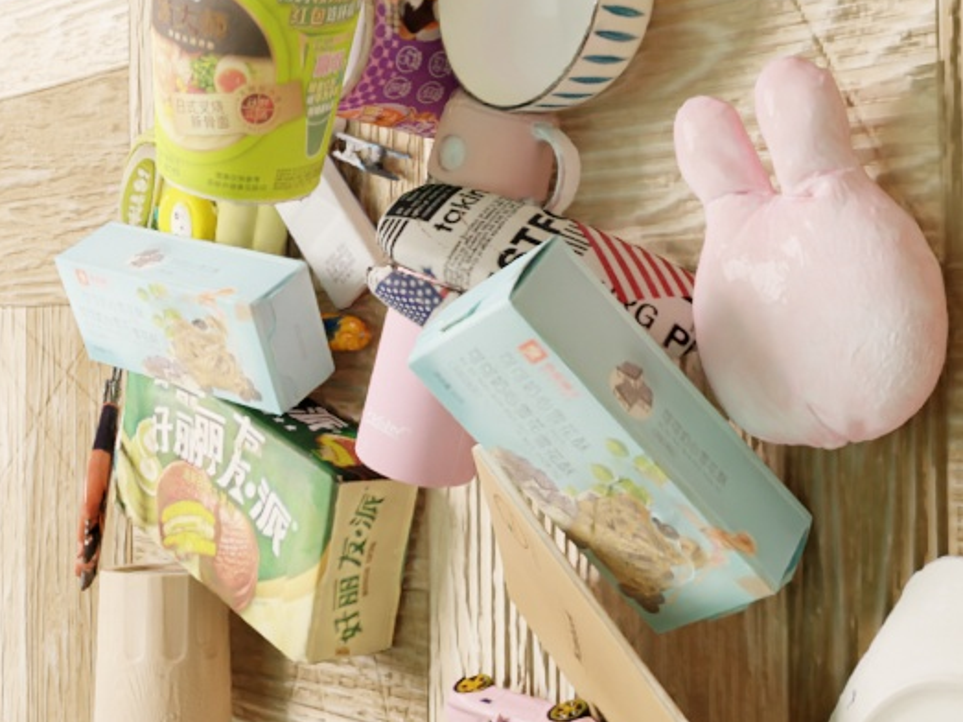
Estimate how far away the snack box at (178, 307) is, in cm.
99.0
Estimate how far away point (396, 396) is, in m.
0.82
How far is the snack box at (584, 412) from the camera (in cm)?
72.0
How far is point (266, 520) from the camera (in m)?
0.97
